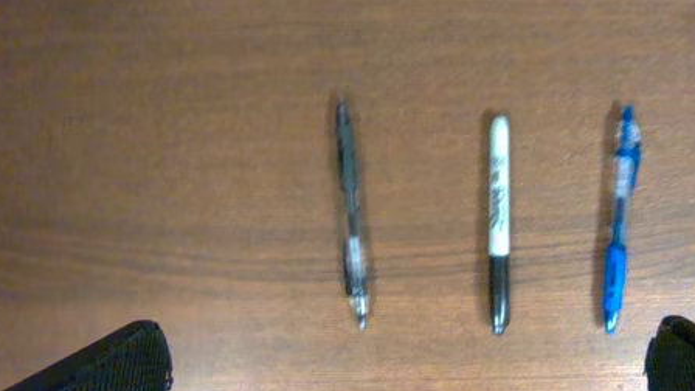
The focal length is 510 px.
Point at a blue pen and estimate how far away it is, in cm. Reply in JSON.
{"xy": [630, 135], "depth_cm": 31.8}
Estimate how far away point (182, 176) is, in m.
0.329
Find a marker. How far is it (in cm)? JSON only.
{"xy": [498, 242], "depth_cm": 31.4}
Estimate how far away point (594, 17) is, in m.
0.328
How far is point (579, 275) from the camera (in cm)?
32.4
